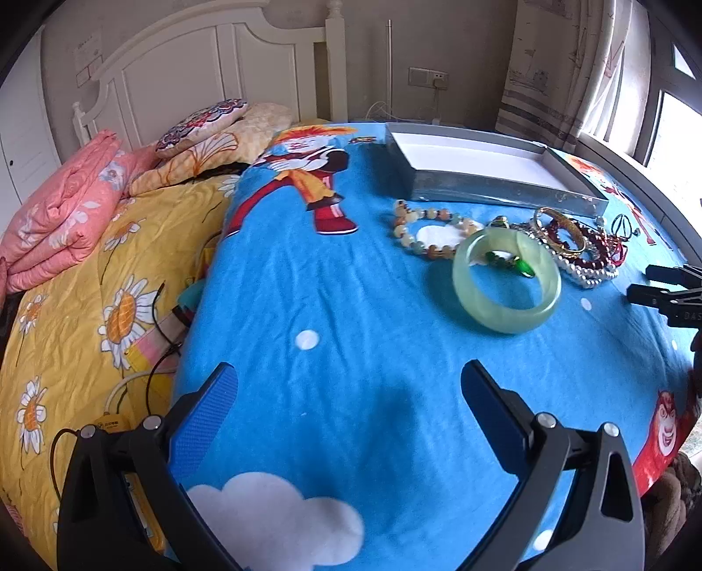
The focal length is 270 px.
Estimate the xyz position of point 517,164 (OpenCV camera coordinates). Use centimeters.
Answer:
(25.4, -19.0, 32.1)

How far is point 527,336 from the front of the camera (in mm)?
144

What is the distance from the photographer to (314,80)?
846 mm

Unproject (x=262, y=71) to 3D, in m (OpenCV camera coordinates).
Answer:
(-0.354, -0.876, 0.785)

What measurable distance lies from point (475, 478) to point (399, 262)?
146 mm

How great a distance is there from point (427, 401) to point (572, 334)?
0.122m

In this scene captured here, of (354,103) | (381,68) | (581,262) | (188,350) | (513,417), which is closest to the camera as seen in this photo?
(513,417)

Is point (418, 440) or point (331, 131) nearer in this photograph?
point (418, 440)

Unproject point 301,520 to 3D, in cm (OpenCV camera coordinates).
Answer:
(-2.2, 10.4, 8.7)

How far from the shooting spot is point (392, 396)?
0.419ft

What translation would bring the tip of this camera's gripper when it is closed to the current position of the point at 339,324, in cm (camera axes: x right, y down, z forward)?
(-0.6, -1.5, 2.6)

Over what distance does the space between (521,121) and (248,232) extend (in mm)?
995

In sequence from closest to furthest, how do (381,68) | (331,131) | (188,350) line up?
(188,350) < (331,131) < (381,68)

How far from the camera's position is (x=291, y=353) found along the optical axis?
144mm

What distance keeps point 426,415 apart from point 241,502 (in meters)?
0.101

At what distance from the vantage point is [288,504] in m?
0.092

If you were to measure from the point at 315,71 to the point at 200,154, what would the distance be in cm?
57.9

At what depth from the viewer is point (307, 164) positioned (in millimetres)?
300

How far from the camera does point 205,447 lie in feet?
0.244

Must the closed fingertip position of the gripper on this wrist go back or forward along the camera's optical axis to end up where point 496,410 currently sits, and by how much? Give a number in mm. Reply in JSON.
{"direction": "back", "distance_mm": 55}

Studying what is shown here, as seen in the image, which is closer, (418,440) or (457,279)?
(418,440)

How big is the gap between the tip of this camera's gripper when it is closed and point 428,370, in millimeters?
43

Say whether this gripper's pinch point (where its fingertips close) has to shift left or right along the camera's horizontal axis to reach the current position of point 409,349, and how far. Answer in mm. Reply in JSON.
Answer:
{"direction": "right", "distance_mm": 33}

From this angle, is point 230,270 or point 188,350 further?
point 230,270

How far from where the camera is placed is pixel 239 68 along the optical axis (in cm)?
75.8

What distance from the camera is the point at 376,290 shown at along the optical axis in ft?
0.565

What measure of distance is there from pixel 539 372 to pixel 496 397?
0.082m
